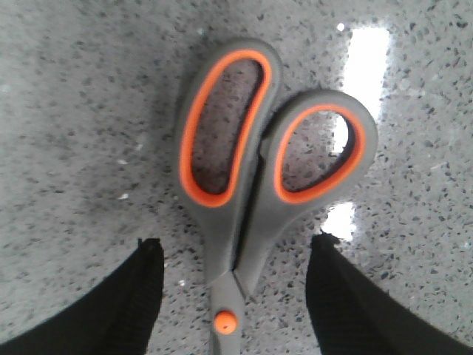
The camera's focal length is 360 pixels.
If we only count the gripper's forward direction, how far is the scissors from the fingertips (mm)? Tell me briefly.
Answer: About 40 mm along the axis.
what sideways move puts the gripper in line with the scissors (mm)? Tell me briefly.
Answer: Roughly 3 mm to the right for the scissors.
